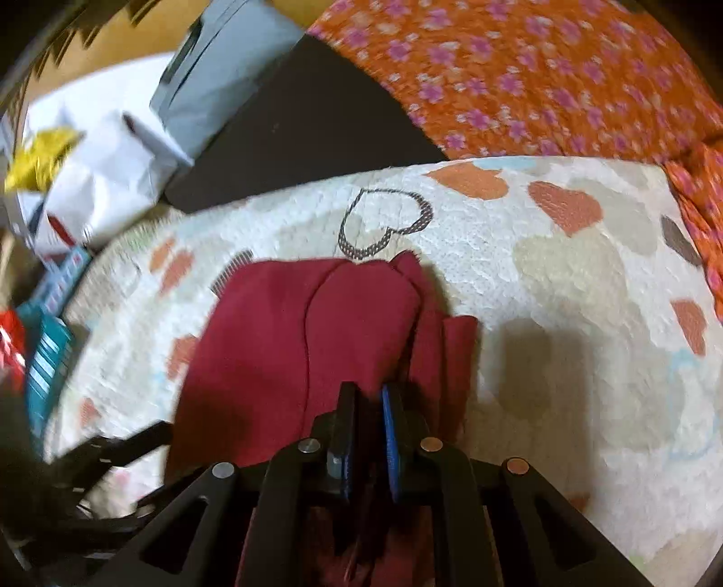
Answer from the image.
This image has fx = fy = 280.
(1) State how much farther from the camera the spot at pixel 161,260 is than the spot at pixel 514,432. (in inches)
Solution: 11.0
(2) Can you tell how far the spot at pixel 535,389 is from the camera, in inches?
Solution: 6.1
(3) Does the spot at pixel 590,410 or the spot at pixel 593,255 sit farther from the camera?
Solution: spot at pixel 593,255
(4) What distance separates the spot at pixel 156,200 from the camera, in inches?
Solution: 19.9
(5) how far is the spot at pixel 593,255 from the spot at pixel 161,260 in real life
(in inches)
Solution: 25.3
